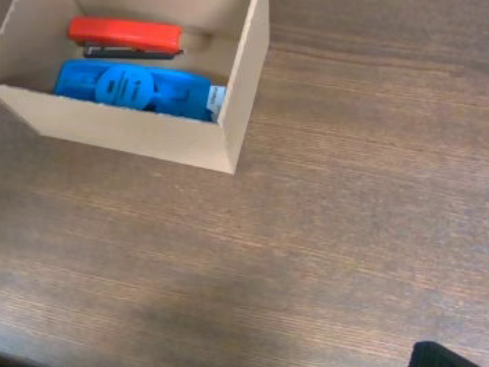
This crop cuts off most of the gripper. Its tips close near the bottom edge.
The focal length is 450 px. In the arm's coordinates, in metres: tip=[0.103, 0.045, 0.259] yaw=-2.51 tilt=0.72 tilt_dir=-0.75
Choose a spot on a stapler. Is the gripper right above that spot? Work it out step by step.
Stapler: at (123, 38)
Where the gripper would land: (250, 332)
Offset right in the picture: about -0.104 m
Offset up in the picture: about 0.252 m
Picture right, in the arm's axes = (cos(yaw), sin(yaw)) = (cos(-2.51), sin(-2.51)) = (-0.807, -0.590)
Picture up, in the arm's axes = (-sin(yaw), cos(yaw)) = (0.590, -0.807)
Move = offset right * picture right + offset up * picture up = -0.104 * (-0.807, -0.590) + 0.252 * (0.590, -0.807) = (0.233, -0.142) m
New position = tip + move = (0.103, 0.045) + (0.233, -0.142) = (0.336, -0.097) m
Distance to move = sqrt(0.233^2 + (-0.142)^2) = 0.273 m
Lined up (within 0.02 m)? 0.273 >= 0.02, so no
